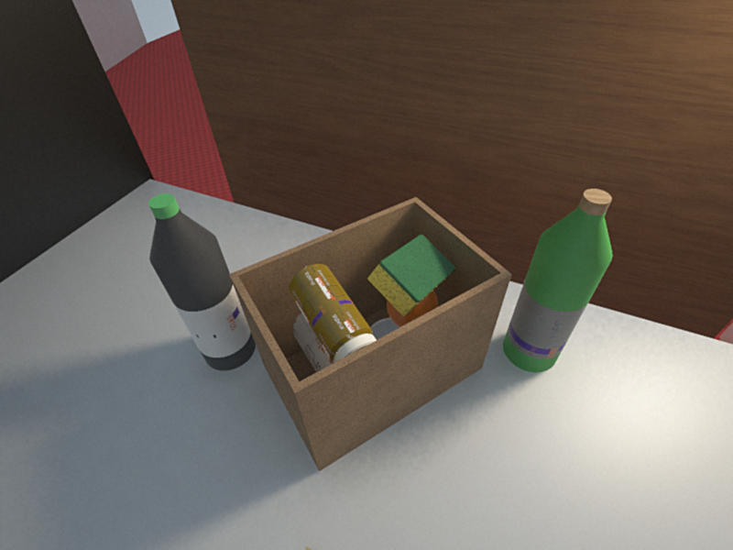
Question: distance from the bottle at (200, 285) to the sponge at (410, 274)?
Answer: approximately 27.8 centimetres

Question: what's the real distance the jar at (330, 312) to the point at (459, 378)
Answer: approximately 27.0 centimetres

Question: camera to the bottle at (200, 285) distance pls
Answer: approximately 55.1 centimetres

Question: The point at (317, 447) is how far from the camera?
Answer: approximately 52.5 centimetres

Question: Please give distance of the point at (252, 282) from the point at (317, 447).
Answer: approximately 22.8 centimetres

